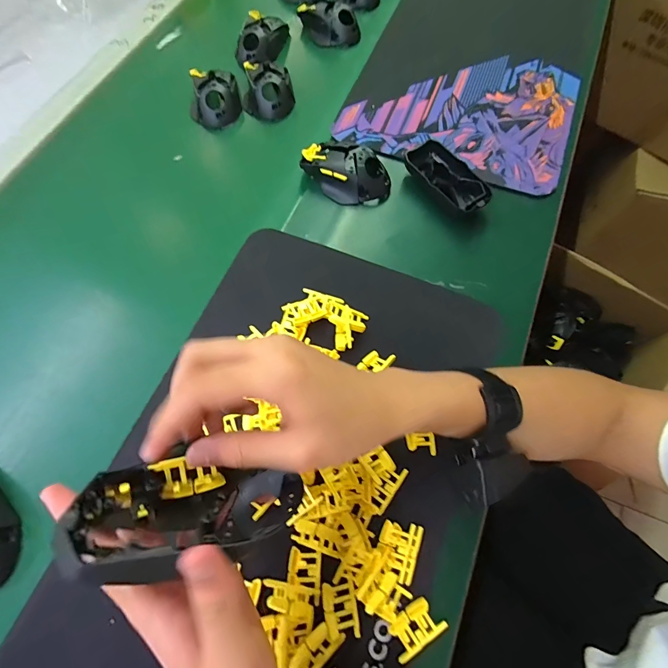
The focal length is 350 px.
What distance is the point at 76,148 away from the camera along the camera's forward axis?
590 mm

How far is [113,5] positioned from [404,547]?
0.975m

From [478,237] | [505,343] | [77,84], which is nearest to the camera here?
[505,343]

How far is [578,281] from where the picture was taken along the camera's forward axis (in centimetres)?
82.4

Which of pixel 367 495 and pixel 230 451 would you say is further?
pixel 367 495

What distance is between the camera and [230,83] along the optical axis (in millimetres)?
515

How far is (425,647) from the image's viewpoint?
0.903ft

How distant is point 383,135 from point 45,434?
0.717 meters

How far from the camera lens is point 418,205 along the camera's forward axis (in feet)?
1.448

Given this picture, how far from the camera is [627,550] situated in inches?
17.50

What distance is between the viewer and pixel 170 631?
0.551 feet

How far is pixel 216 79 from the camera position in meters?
0.499

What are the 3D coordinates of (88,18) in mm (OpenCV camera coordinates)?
(-439, -563, 633)

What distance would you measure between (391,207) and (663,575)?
0.571m

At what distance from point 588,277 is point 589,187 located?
365 mm

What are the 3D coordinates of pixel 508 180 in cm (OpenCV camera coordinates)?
(21.9, -19.2, 44.4)

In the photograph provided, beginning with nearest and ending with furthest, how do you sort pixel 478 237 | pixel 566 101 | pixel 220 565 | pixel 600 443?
pixel 220 565 → pixel 600 443 → pixel 478 237 → pixel 566 101

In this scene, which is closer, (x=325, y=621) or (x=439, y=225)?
(x=325, y=621)

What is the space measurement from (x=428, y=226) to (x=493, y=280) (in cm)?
10.1

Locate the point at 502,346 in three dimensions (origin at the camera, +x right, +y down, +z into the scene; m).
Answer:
(0.175, 0.012, 0.367)

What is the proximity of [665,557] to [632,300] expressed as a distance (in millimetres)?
504

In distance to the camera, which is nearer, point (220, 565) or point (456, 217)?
point (220, 565)

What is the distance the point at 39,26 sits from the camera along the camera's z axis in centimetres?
63.1
